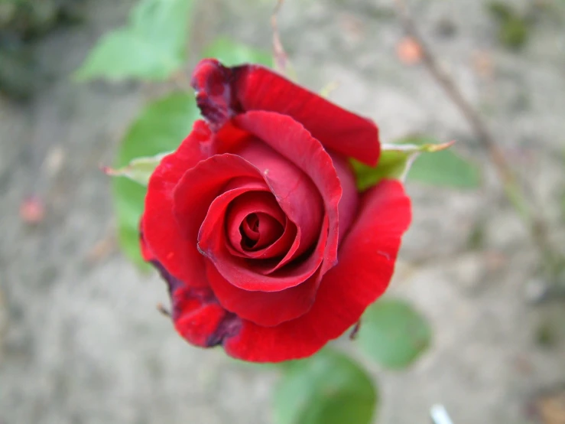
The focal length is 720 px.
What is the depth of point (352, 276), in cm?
15.5
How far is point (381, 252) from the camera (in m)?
0.154
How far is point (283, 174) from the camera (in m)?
0.154
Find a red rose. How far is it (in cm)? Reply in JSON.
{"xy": [269, 217], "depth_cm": 15.4}
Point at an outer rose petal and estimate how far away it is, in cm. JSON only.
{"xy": [282, 100], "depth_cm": 15.9}
